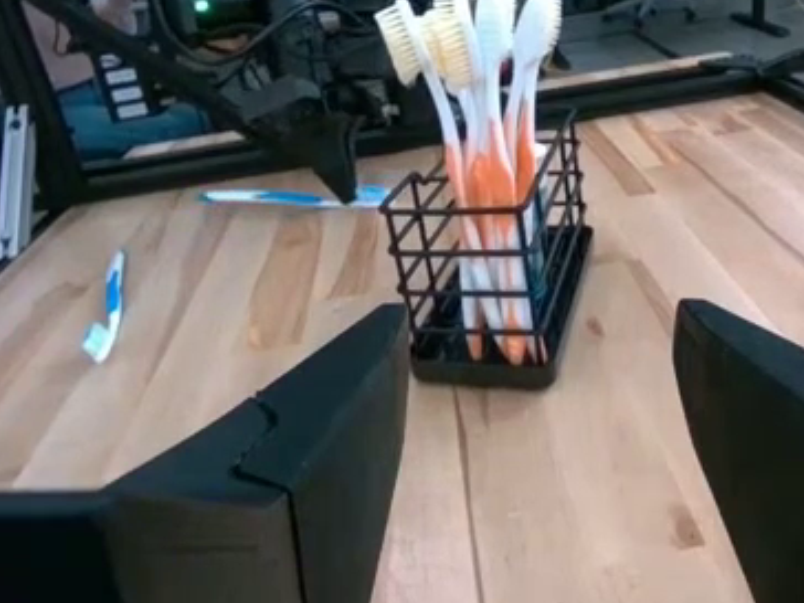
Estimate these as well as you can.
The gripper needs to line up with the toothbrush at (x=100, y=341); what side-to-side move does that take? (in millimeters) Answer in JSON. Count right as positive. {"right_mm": -250}
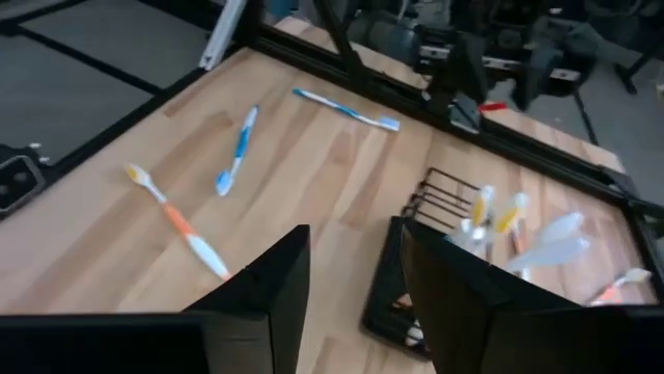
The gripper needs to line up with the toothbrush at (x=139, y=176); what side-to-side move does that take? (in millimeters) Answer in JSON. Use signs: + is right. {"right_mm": -222}
